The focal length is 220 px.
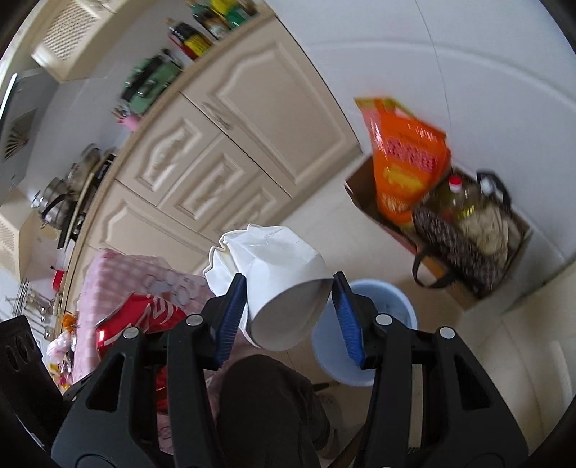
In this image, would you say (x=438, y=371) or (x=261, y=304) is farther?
(x=261, y=304)

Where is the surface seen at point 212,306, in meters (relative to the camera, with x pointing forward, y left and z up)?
(0.085, 0.033, -0.036)

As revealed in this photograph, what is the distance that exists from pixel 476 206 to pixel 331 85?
2.066ft

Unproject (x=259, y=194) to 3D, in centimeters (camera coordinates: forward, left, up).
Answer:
(94.4, 12.8, 11.7)

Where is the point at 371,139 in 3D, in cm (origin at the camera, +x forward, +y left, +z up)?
(58.4, -23.7, 24.1)

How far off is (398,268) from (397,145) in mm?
410

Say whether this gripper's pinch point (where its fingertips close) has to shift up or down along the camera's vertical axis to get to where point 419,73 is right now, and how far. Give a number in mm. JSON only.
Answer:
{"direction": "up", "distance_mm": 331}

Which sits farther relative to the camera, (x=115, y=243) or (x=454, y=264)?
(x=115, y=243)

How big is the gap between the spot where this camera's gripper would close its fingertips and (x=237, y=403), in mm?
275

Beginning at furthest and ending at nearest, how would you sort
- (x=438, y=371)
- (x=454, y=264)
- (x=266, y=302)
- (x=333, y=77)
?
(x=333, y=77), (x=454, y=264), (x=266, y=302), (x=438, y=371)

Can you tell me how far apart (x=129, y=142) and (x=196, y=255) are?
24.18 inches

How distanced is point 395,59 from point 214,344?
0.529 meters

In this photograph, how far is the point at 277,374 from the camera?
0.295m

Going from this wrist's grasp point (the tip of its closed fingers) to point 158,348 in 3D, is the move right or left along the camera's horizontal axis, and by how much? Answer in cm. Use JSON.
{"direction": "left", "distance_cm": 4.9}

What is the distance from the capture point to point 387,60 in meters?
0.356

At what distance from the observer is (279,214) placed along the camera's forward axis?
106.1cm

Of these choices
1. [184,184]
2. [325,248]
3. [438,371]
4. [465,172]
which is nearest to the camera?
[438,371]

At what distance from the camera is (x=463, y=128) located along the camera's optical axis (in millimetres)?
318

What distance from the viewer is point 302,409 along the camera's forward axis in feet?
0.868

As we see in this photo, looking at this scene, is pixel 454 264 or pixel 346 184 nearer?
pixel 454 264

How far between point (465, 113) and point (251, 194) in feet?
2.674

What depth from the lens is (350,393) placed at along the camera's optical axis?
0.552 metres

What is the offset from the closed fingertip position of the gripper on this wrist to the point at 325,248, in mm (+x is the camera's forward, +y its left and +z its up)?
(775, -145, -72)

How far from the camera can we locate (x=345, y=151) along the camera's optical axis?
0.970 metres

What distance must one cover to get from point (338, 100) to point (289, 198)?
488mm

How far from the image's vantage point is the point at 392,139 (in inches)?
20.77

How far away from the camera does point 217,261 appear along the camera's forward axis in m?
0.137
